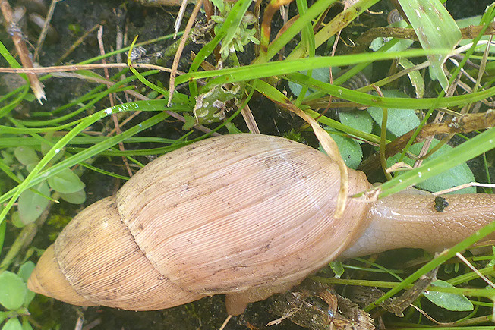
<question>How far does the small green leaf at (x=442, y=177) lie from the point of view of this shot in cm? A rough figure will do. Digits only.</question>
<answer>8</answer>
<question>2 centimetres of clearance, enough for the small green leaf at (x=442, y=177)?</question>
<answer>Yes.</answer>
